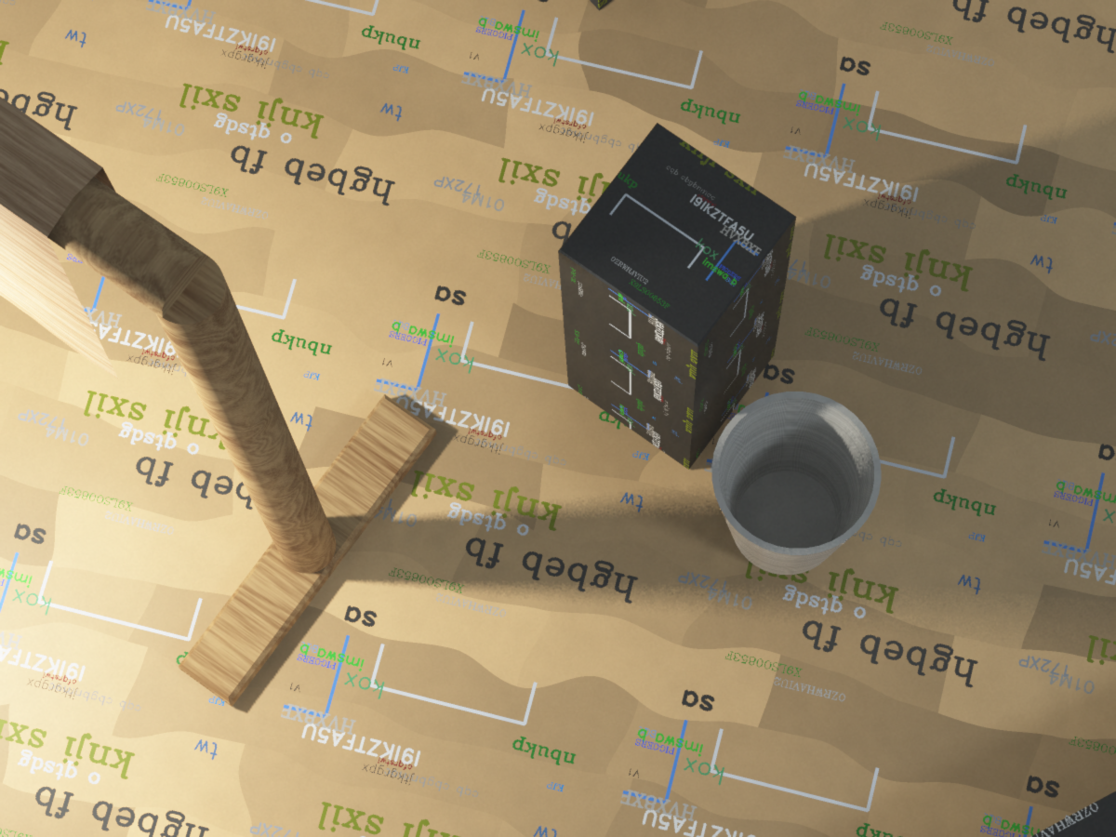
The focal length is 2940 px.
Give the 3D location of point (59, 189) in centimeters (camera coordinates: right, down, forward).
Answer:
(-16.7, -7.7, 98.6)

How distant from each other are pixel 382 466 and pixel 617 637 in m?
0.136

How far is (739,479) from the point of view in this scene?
1354 millimetres

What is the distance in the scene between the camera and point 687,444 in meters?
1.342

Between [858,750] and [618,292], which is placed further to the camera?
[858,750]

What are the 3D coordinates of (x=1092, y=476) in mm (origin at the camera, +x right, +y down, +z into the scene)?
(251, 27, 1378)

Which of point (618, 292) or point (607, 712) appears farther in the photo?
point (607, 712)

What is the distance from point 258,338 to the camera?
1.407m

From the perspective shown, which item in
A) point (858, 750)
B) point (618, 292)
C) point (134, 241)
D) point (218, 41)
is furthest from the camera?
point (218, 41)

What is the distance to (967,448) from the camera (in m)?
1.384

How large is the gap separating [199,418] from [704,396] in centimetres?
25.9

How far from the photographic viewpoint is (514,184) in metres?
1.424

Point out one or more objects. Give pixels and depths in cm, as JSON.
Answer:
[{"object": "cup", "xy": [794, 479], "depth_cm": 137.7}]

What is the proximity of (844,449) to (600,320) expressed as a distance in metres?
0.142

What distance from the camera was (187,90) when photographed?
1.442 m

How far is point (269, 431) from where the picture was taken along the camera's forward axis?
3.741ft

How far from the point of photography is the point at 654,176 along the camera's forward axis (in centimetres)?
121.2

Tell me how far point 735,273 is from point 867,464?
14.4 cm
